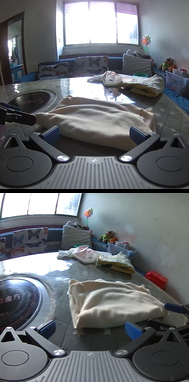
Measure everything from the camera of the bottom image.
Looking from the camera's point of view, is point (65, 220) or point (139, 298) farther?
point (65, 220)

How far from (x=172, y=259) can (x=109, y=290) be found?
1.445 m

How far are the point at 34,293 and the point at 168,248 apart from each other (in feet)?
5.377

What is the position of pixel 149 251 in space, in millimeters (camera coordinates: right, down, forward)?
(851, -560, 1455)

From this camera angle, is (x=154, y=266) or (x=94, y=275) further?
(x=154, y=266)

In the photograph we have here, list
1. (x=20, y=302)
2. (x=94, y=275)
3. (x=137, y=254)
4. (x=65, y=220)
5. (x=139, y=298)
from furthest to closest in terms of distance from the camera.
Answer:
(x=65, y=220) > (x=137, y=254) > (x=94, y=275) > (x=139, y=298) > (x=20, y=302)

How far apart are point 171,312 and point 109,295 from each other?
0.256 meters

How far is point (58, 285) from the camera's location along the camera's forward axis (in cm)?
31.6

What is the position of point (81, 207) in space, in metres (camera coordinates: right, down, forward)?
(-0.344, -2.235, 2.369)

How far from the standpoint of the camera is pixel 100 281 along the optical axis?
32.0 cm

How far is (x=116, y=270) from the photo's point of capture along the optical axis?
0.508 meters

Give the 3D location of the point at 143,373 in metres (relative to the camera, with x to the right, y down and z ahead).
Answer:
(0.026, 0.043, 0.038)

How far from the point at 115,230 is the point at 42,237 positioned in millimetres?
1309

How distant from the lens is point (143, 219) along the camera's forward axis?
1342 millimetres

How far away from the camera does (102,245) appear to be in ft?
6.186

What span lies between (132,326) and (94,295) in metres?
0.155

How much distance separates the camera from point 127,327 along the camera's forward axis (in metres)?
0.130

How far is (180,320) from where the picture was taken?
0.946ft

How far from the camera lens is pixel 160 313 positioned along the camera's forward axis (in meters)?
0.257

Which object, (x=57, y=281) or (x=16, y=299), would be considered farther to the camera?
(x=57, y=281)

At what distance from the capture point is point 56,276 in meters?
0.357

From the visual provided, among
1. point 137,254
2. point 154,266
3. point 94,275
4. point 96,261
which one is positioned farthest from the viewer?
point 137,254

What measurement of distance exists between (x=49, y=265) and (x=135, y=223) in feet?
5.541
